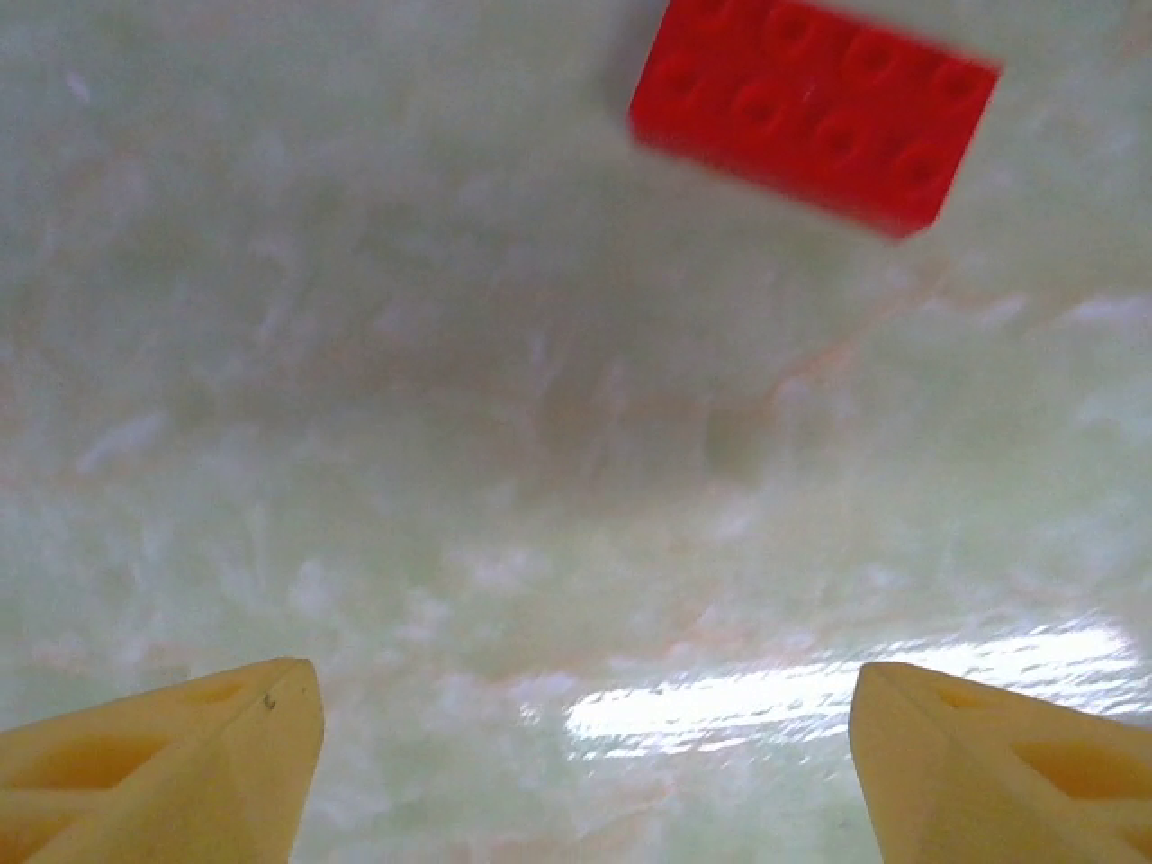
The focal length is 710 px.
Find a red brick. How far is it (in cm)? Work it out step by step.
Pixel: (810, 112)
Edge pixels: (653, 44), (962, 158)
Apparent span = √((962 - 653)² + (158 - 44)²) = 329 px
Real span ≈ 6.3 cm
Distance from the camera = focal length · real span / apparent span = 710 · 6.3 / 329 = 13.6 cm
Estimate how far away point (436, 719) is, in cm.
17.8
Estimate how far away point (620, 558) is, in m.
0.168
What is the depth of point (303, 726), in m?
0.089
